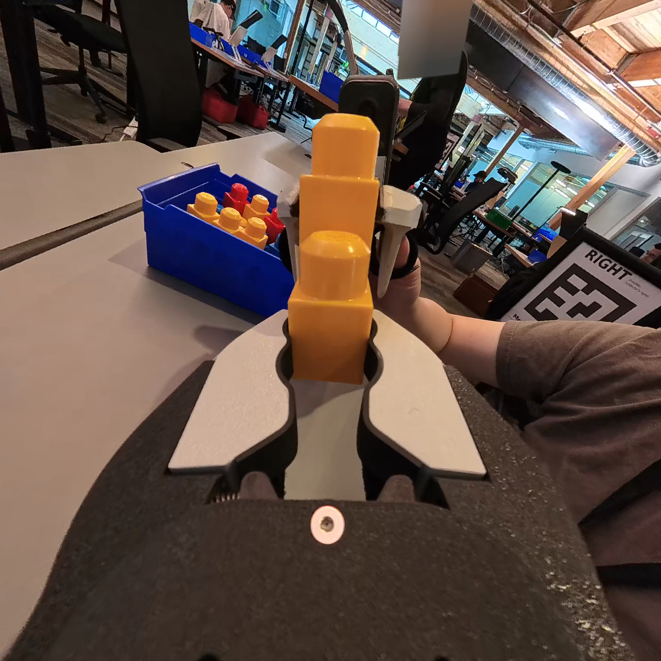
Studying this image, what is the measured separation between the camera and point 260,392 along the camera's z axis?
0.082m

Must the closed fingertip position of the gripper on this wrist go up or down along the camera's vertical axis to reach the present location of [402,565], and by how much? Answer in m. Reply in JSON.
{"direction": "down", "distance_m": 0.046}

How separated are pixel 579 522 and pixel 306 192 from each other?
1.339 feet

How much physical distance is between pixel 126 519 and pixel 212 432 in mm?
22

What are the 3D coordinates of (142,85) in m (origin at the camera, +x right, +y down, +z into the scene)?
(-0.623, -0.810, 0.917)

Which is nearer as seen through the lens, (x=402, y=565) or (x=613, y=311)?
(x=402, y=565)

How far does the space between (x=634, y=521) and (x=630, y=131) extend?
6.975 m

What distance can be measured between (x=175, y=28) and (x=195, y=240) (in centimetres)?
131.1

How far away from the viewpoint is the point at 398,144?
1.616m

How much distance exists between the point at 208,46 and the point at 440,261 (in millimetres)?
3791

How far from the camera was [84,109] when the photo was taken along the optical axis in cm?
220.4

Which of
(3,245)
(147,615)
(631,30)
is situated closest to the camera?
(147,615)

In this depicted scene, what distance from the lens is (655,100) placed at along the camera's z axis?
162.09 inches

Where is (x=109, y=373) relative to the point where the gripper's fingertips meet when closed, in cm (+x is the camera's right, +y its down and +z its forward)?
(-20.1, 4.7, 11.0)

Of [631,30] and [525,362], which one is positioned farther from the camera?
[631,30]

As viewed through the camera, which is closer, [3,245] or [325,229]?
[325,229]

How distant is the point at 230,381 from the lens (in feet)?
0.279

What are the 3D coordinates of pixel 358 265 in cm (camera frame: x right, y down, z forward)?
(1.0, -2.3, 9.7)

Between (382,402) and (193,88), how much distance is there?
1.674 meters

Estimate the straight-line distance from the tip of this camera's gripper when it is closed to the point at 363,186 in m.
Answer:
0.063

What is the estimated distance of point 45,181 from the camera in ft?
1.291

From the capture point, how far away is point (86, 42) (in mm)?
1954

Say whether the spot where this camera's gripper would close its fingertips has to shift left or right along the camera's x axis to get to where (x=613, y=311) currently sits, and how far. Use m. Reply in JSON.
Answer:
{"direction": "right", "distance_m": 0.625}

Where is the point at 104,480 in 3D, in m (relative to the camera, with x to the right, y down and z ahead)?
(-0.048, 0.032, 0.059)

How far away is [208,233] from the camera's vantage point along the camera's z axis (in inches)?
12.77

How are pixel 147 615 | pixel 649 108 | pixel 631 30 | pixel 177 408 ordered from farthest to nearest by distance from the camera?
1. pixel 649 108
2. pixel 631 30
3. pixel 177 408
4. pixel 147 615

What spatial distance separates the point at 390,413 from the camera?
76 mm
